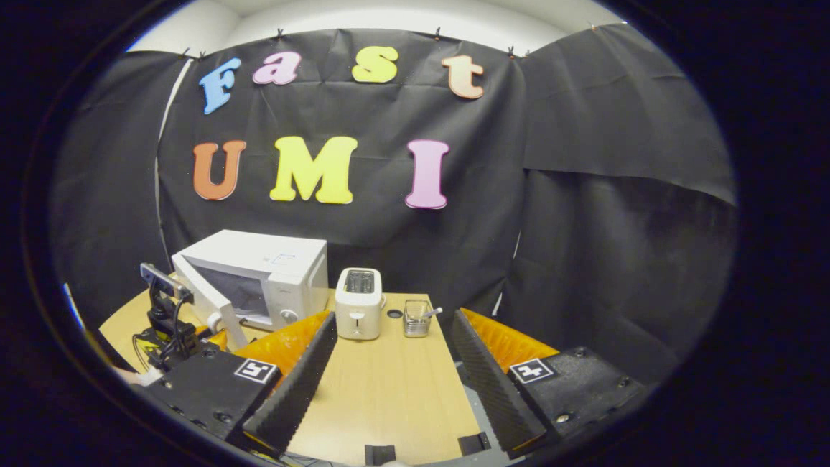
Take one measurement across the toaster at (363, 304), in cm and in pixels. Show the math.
Real size ≈ 13.7 cm
Opposite edges: (334, 304), (385, 304)
Size in the image = 385 - 334 = 51 px
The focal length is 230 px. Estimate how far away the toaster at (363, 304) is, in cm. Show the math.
Depth = focal length · real size / size in the image = 230 · 13.7 / 51 = 61.8 cm
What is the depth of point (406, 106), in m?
0.840
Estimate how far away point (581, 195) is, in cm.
53.4
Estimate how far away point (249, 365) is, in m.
0.064
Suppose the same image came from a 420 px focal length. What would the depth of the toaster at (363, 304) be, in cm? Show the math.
Depth = focal length · real size / size in the image = 420 · 13.7 / 51 = 112.8 cm
